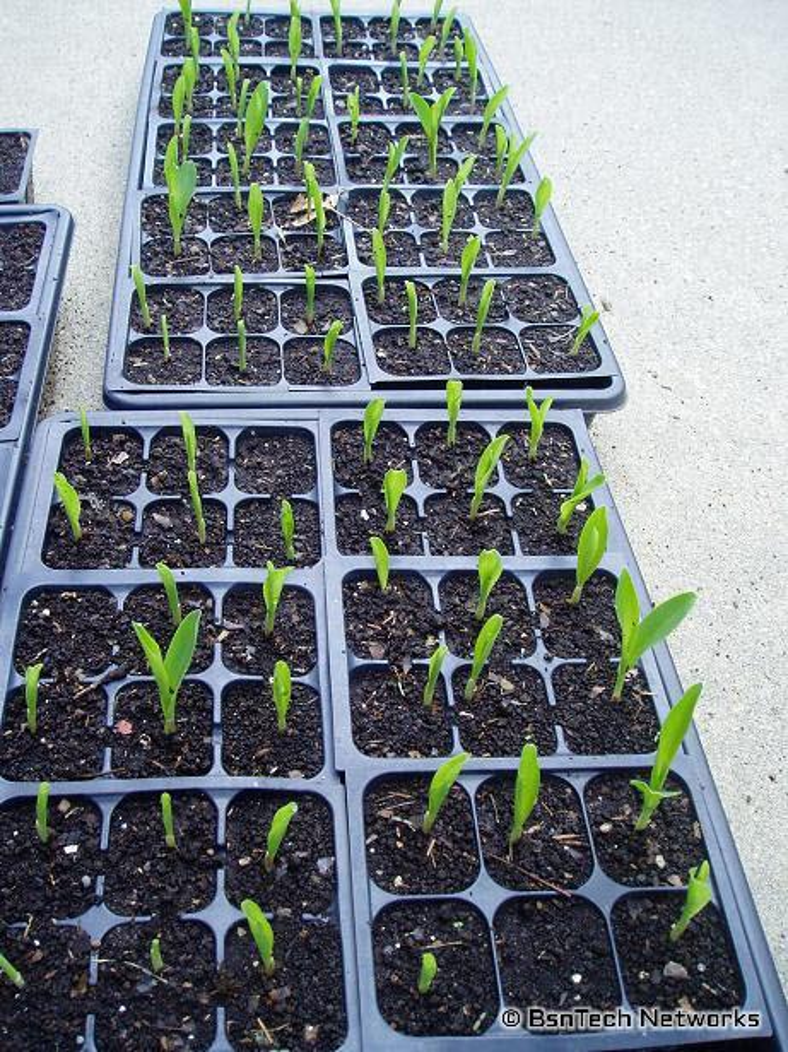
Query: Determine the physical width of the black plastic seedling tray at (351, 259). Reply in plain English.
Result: It's about 30.0 centimeters across.
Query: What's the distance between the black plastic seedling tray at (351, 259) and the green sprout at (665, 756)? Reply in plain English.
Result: Looks like 39.9 centimeters.
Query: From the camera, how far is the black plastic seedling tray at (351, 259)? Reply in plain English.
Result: About 91.8 centimeters from the camera.
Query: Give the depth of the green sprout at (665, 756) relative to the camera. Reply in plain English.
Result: It's about 62.9 centimeters away.
